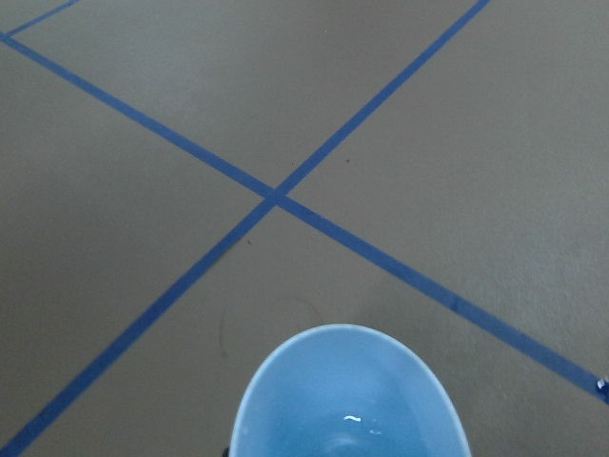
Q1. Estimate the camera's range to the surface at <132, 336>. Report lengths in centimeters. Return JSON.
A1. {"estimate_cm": 24.6}

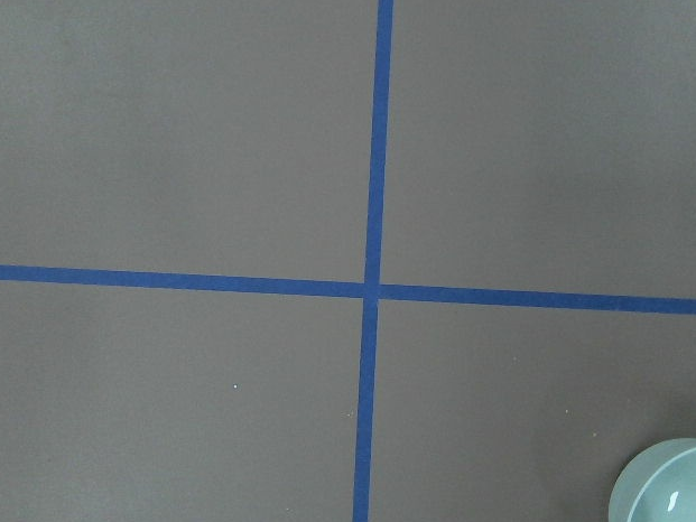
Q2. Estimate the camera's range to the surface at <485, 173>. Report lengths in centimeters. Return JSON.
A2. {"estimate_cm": 34.6}

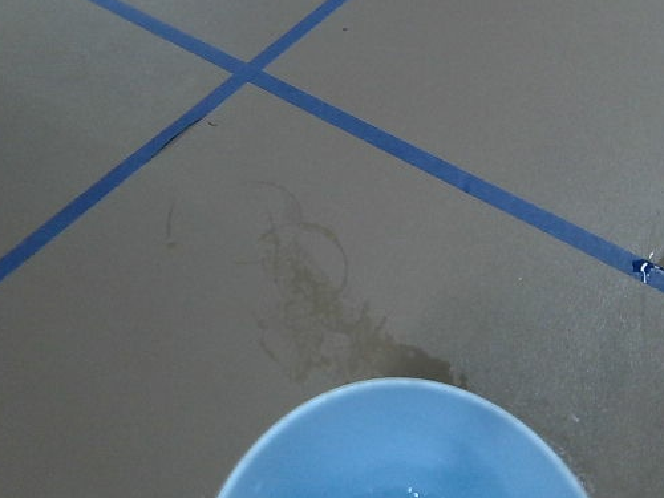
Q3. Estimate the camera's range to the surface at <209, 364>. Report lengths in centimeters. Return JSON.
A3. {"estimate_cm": 22.8}

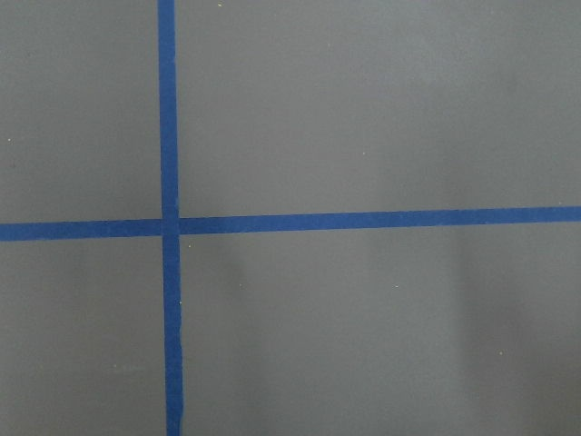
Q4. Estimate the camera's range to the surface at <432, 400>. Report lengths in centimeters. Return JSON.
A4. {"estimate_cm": 26.6}

